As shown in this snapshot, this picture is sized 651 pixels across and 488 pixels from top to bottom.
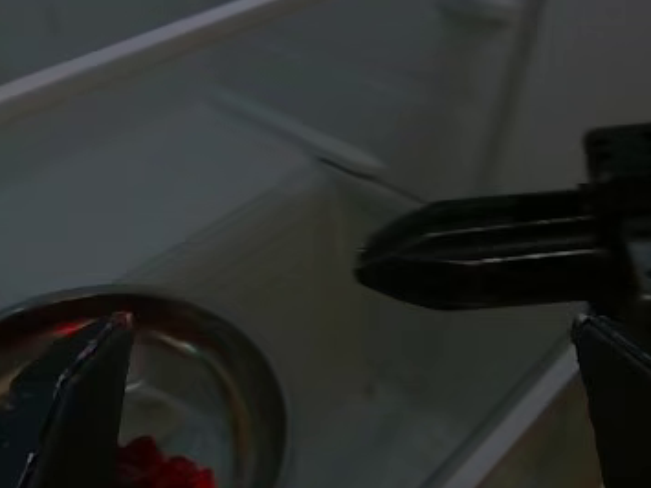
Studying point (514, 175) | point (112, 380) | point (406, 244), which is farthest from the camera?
point (514, 175)

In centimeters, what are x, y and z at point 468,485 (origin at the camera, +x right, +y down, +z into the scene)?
(7.1, 11.9, 36.0)

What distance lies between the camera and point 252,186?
1.765 feet

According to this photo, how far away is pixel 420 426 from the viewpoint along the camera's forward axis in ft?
1.93

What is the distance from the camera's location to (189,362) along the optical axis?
1.114 ft

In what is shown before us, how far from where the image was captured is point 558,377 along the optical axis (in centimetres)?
41.3

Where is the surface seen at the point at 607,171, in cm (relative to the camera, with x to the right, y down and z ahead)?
(7.3, -1.9, 19.2)

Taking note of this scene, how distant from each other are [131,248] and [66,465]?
412 millimetres

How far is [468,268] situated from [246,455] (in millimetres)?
161

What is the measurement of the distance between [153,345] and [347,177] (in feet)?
0.78

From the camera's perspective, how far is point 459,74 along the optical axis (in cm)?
44.6

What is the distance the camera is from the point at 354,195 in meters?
0.54

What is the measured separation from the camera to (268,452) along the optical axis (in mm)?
301

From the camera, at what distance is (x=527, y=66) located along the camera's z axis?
16.55 inches

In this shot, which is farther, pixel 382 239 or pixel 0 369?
pixel 0 369

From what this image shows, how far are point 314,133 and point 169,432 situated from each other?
0.28 metres

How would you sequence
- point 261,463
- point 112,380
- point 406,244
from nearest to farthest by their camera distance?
point 112,380 < point 406,244 < point 261,463

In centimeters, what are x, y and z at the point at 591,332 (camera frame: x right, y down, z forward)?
(3.7, 1.2, 10.2)

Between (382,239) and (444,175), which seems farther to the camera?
(444,175)

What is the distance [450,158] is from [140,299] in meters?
0.23

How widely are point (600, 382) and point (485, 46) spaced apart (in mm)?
357

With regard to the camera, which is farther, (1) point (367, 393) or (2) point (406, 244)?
(1) point (367, 393)

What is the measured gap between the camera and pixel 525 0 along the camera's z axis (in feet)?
1.31
